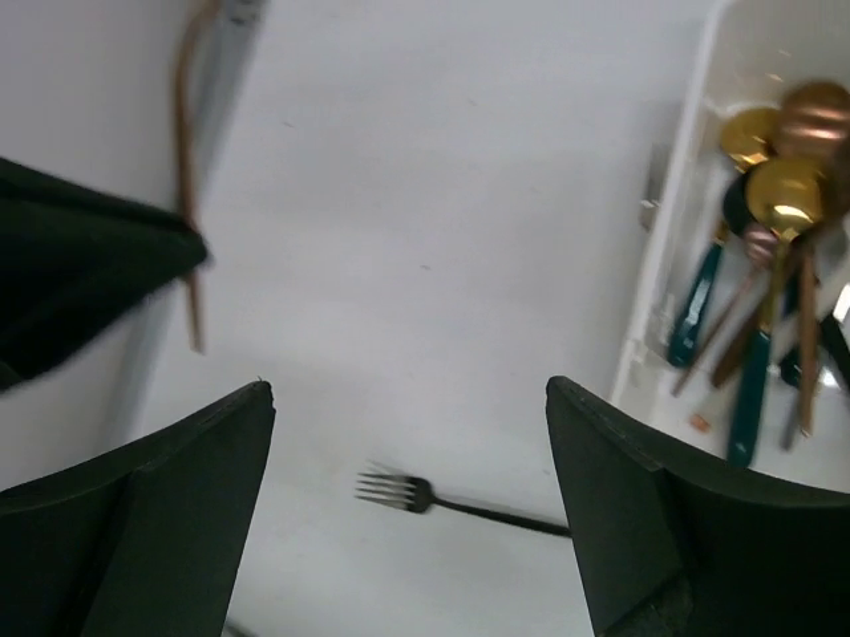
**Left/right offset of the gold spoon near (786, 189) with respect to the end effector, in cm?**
Right: 20.9 cm.

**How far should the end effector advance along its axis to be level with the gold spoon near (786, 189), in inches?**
About 6.5 in.

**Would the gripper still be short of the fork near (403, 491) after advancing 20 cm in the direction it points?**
No.

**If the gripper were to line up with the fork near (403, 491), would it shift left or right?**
Left.

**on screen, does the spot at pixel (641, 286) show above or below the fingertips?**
Above.

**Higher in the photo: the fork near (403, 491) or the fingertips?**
The fingertips.

